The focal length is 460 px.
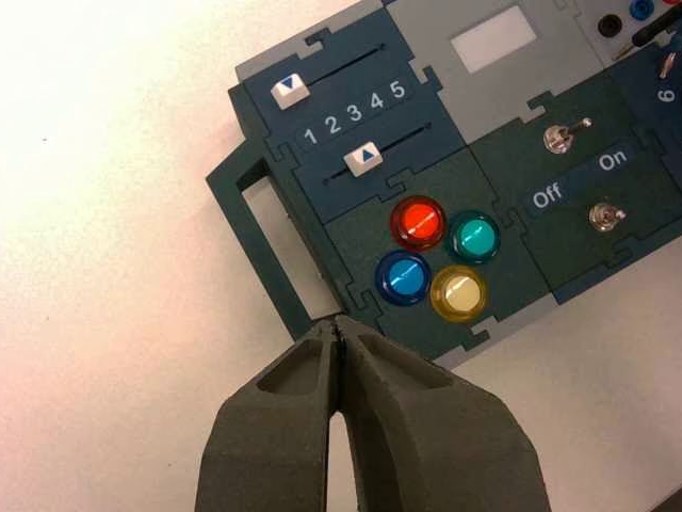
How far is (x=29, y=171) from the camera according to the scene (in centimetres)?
34.3

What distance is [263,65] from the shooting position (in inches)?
10.87

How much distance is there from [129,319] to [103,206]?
3.57 inches

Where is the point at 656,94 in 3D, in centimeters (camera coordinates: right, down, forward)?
(19.1, -9.8, 29.6)

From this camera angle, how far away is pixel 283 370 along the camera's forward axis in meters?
0.098

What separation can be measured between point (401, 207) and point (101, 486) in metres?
0.300

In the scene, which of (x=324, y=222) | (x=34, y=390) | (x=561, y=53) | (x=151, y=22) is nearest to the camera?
(x=324, y=222)

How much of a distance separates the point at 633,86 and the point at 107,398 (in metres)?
0.415

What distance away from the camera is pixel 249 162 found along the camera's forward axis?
0.270 metres

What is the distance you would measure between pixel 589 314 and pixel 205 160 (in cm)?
32.3

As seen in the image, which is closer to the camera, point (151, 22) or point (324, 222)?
point (324, 222)

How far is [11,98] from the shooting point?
0.346 m

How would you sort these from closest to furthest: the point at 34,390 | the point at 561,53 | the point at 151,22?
the point at 561,53, the point at 34,390, the point at 151,22

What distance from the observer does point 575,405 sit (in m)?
0.367

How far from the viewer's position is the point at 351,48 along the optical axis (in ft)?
0.922

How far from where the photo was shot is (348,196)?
27.3cm

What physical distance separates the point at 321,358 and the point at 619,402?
13.90 inches

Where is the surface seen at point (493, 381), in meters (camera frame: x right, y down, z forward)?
(0.116, 0.096, 0.363)

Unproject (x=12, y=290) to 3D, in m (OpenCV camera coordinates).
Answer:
(-0.254, 0.027, 0.335)

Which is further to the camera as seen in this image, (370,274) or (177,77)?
(177,77)

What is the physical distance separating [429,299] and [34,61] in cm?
35.6

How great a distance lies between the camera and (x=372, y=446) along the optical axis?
0.107 meters

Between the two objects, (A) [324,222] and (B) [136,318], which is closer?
(A) [324,222]
